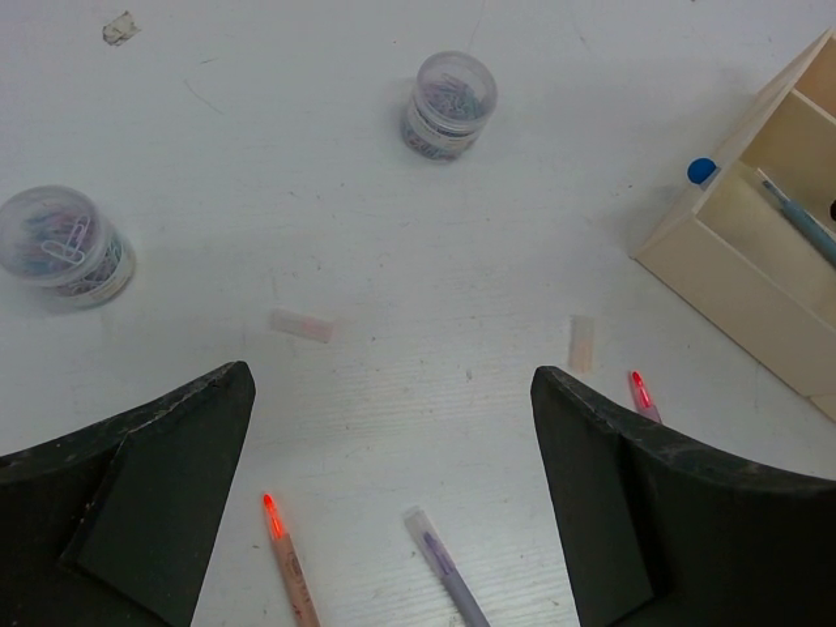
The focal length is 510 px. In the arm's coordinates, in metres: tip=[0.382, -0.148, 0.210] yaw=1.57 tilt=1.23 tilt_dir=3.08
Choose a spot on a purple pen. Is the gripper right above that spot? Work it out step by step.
Purple pen: at (419, 525)
Where the gripper would land: (351, 442)
Offset right in the image ~ 0.044 m
Offset up in the image ~ -0.051 m
Image right, in the arm's axes = (cos(yaw), sin(yaw)) = (cos(1.57), sin(1.57)) = (0.001, 1.000)
Image up, in the arm's axes = (-sin(yaw), cos(yaw)) = (-1.000, 0.001)
Move = offset right * image right + offset up * image up = 0.044 * (0.001, 1.000) + (-0.051) * (-1.000, 0.001) = (0.051, 0.044) m
New position = tip + move = (0.382, -0.148) + (0.051, 0.044) = (0.433, -0.104) m
Distance to move = sqrt(0.051**2 + 0.044**2) = 0.067 m
Lined up (within 0.02 m)? 0.067 >= 0.02, so no
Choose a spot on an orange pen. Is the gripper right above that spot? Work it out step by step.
Orange pen: at (285, 554)
Where the gripper would land: (351, 442)
Offset right in the image ~ -0.036 m
Offset up in the image ~ -0.066 m
Image right, in the arm's axes = (cos(yaw), sin(yaw)) = (cos(1.57), sin(1.57)) = (0.001, 1.000)
Image up, in the arm's axes = (-sin(yaw), cos(yaw)) = (-1.000, 0.001)
Move = offset right * image right + offset up * image up = -0.036 * (0.001, 1.000) + (-0.066) * (-1.000, 0.001) = (0.066, -0.036) m
New position = tip + move = (0.382, -0.148) + (0.066, -0.036) = (0.448, -0.184) m
Distance to move = sqrt(0.066**2 + (-0.036)**2) = 0.075 m
Lined up (within 0.02 m)? 0.075 >= 0.02, so no
